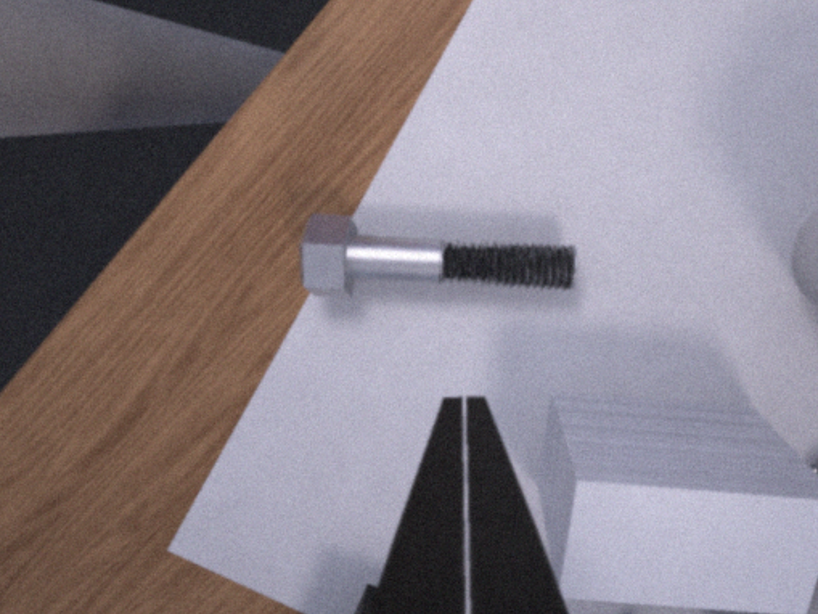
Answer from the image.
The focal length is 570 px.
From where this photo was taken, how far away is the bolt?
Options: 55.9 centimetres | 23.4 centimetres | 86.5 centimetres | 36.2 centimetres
23.4 centimetres
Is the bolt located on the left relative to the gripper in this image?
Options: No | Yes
Yes
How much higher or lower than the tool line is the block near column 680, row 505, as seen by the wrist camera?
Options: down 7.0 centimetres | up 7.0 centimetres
down 7.0 centimetres
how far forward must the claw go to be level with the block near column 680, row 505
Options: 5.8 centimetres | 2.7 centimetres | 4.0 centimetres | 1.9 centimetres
5.8 centimetres
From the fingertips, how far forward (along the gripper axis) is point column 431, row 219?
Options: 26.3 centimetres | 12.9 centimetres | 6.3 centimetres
12.9 centimetres
